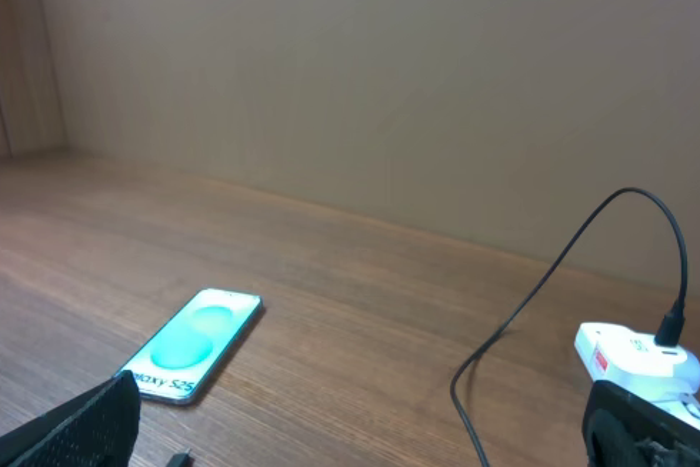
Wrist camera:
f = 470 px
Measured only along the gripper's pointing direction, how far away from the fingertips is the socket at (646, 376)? 7.3 in
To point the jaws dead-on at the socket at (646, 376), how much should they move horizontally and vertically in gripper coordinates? right: 7.9 in, down: 6.2 in
